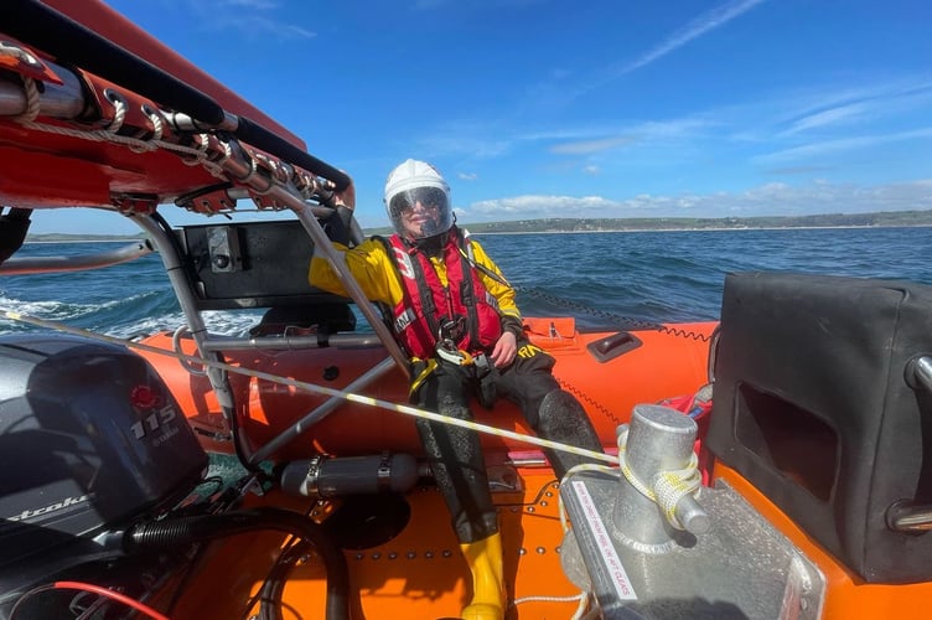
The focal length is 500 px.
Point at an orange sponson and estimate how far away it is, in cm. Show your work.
Position in the image: (397, 428)
Edges: (179, 403), (704, 373)
Size in pixels = sqrt((704 - 179)^2 + (403 - 373)^2) = 526 px
Actual size ≈ 217.0 cm
Depth = focal length * actual size / size in pixels = 500 * 217.0 / 526 = 206.3 cm
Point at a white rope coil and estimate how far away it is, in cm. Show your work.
Position in the image: (663, 482)
Edges: (619, 453), (684, 496)
Size in pixels = sqrt((684 - 619)^2 + (496 - 453)^2) = 78 px
Actual size ≈ 13.4 cm
Depth = focal length * actual size / size in pixels = 500 * 13.4 / 78 = 85.9 cm
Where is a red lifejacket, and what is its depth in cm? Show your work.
Position in the image: (441, 299)
Edges: (397, 234), (477, 351)
Size in pixels = sqrt((477 - 397)^2 + (351 - 234)^2) = 142 px
Actual size ≈ 53.4 cm
Depth = focal length * actual size / size in pixels = 500 * 53.4 / 142 = 188.0 cm
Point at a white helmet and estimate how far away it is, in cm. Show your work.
Position in the image: (420, 194)
Edges: (404, 161), (430, 236)
Size in pixels = sqrt((430 - 404)^2 + (236 - 161)^2) = 79 px
Actual size ≈ 30.4 cm
Depth = focal length * actual size / size in pixels = 500 * 30.4 / 79 = 192.4 cm
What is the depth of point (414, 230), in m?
1.92
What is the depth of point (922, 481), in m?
0.86
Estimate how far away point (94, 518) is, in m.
1.24
